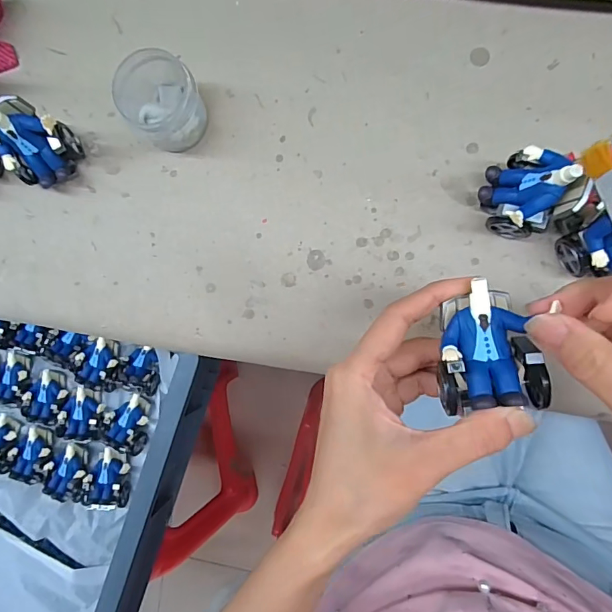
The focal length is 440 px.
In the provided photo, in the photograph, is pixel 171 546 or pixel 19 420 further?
pixel 171 546

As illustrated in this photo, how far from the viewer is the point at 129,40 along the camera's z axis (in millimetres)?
347

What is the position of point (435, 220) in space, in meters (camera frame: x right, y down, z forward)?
(0.088, -0.058, 0.311)

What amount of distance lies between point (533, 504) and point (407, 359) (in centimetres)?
28.0

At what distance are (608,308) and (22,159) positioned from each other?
1.200ft

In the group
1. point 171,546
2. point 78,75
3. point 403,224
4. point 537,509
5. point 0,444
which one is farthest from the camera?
point 171,546

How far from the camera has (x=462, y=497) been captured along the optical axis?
1.380 feet

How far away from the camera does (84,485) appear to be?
0.49m

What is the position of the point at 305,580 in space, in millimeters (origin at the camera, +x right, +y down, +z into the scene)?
(-1, 137, 219)

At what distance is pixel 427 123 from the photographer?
0.32 meters

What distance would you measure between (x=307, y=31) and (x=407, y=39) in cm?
7.1

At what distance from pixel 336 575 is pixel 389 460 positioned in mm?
232

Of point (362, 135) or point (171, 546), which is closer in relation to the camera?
point (362, 135)

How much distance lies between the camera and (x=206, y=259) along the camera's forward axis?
1.073 ft

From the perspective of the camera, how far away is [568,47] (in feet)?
1.01

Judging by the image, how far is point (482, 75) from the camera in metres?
0.31

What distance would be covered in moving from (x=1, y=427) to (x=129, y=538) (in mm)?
220

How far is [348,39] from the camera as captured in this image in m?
0.32

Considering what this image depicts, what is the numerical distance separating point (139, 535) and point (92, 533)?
0.12 metres

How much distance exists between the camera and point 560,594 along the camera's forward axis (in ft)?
1.01

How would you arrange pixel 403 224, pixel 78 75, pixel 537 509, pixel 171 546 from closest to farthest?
1. pixel 403 224
2. pixel 78 75
3. pixel 537 509
4. pixel 171 546

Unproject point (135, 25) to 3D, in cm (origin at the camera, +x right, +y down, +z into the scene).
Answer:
(-13.4, -21.8, 34.7)

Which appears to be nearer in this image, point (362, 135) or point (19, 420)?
point (362, 135)
